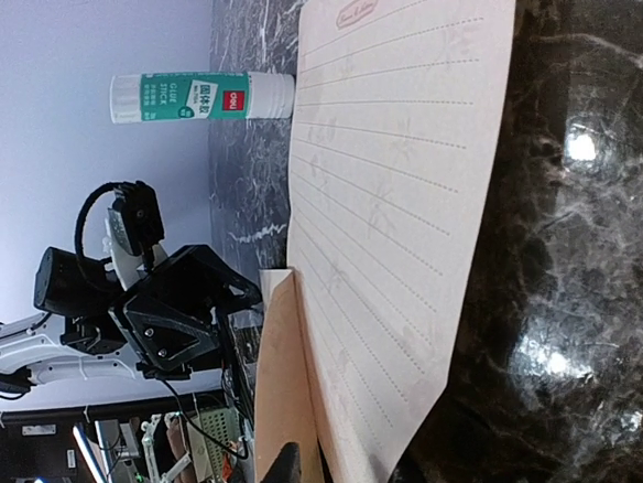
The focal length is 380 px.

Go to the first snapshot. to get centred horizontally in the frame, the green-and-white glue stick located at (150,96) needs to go right.
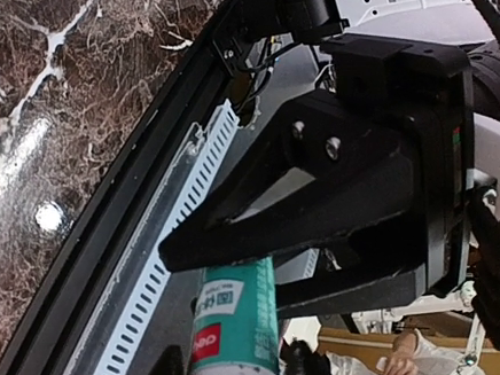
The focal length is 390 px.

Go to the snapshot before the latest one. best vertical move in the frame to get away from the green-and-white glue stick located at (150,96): down
